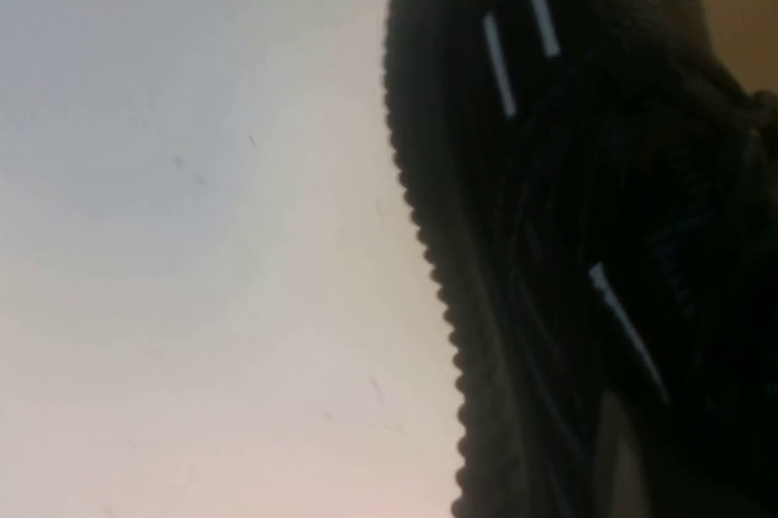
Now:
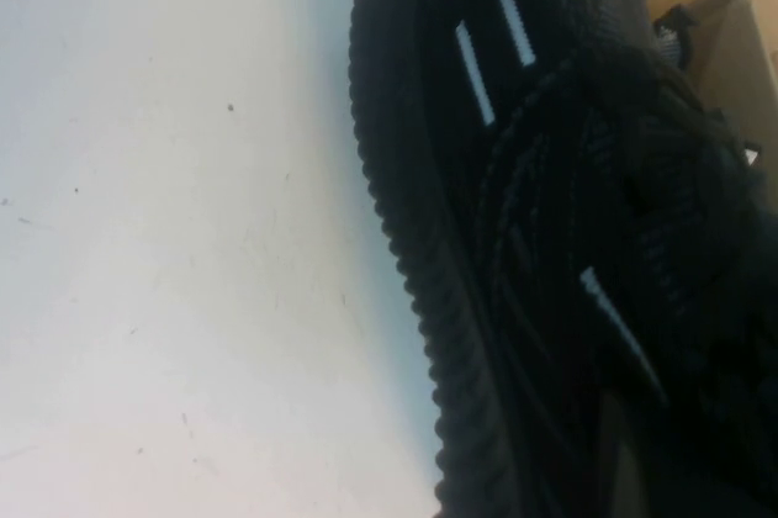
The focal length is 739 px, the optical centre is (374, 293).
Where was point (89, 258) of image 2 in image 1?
[267, 217]
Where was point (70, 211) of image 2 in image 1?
[244, 165]
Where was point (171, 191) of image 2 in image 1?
[352, 128]
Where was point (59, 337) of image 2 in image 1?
[244, 309]
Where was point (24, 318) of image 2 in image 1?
[206, 291]
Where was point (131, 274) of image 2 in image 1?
[313, 232]
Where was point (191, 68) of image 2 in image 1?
out of view
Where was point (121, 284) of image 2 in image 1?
[303, 244]
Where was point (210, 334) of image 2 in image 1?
[401, 294]
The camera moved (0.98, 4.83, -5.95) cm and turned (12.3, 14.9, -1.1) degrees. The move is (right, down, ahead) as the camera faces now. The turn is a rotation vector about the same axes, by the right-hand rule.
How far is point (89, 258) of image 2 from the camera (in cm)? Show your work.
In image 1: (267, 217)
Lens distortion: small
With the camera's turn undone = (267, 217) rotated by (-12.3, -14.9, 1.1) degrees = (57, 373)
Disparity in y = 373 - 258 = 115 px
Pixels from centre = 373 - 293 = 80 px
Depth = (focal length · move down - pixels from centre · move ahead) / disparity = (739 · 4.83 - 80 · (-5.95)) / 115 = (3569.37 - (-476)) / 115 = 4045.37 / 115 = 35.2 cm
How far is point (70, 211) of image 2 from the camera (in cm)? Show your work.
In image 1: (244, 165)
Lens distortion: small
With the camera's turn undone = (244, 165) rotated by (-12.3, -14.9, 1.1) degrees = (36, 317)
Disparity in y = 317 - 211 = 106 px
Pixels from centre = 317 - 293 = 24 px
Depth = (focal length · move down - pixels from centre · move ahead) / disparity = (739 · 4.83 - 24 · (-5.95)) / 106 = (3569.37 - (-142.8)) / 106 = 3712.17 / 106 = 35.0 cm
